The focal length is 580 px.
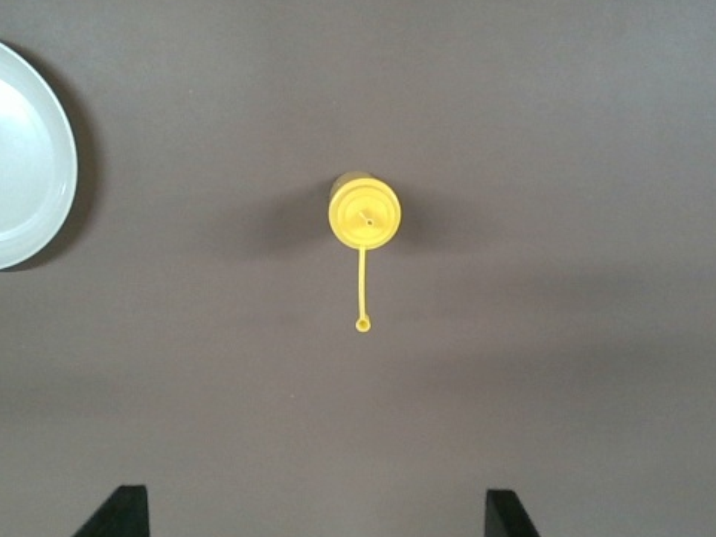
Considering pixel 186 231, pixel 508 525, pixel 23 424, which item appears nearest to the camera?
pixel 508 525

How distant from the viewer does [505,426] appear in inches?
22.74

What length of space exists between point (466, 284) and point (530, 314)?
2.77 inches

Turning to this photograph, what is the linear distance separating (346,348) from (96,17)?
1.177 ft

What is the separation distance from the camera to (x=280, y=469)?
579 mm

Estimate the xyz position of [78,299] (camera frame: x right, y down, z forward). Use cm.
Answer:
(-26.0, 2.9, 53.2)

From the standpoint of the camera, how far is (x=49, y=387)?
550 mm

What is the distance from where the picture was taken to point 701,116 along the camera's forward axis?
518mm

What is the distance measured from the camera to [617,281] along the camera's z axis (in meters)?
0.548

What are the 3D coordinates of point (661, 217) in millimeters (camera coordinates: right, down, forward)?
(283, -47, 536)

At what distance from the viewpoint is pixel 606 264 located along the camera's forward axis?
54.3cm

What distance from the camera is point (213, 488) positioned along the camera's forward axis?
58.0 centimetres

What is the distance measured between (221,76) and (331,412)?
327mm

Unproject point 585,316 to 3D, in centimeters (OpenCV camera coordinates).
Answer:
(22.0, 4.6, 55.4)

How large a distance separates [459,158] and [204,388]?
324 millimetres

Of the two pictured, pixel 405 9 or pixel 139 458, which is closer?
pixel 405 9

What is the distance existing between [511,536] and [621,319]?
1.609 feet

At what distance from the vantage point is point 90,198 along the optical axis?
513 millimetres

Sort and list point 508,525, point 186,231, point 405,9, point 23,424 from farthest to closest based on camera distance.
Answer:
1. point 23,424
2. point 186,231
3. point 405,9
4. point 508,525

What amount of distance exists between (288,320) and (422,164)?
0.623 feet

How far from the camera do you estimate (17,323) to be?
0.535 meters

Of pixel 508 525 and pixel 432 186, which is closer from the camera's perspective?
pixel 508 525

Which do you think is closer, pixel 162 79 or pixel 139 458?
pixel 162 79
